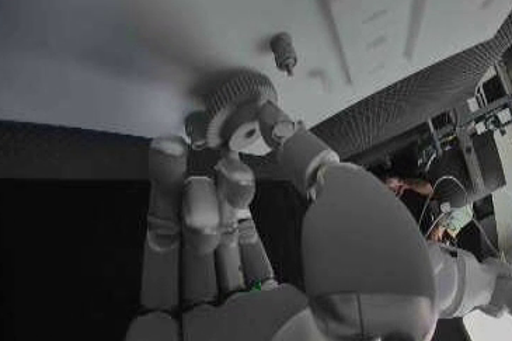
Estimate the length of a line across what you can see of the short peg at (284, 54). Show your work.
Physical size: about 2.2 cm
Opposite edges: (277, 34), (291, 74)
Apparent size = sqrt((291 - 277)^2 + (74 - 34)^2) = 42 px
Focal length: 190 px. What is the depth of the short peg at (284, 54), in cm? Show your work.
Depth = focal length * physical size / apparent size = 190 * 2.2 / 42 = 10.0 cm
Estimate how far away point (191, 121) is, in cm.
14.1
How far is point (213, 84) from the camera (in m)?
0.124
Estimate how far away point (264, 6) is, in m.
0.082
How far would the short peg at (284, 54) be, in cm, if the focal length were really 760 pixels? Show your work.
Depth = focal length * physical size / apparent size = 760 * 2.2 / 42 = 39.8 cm
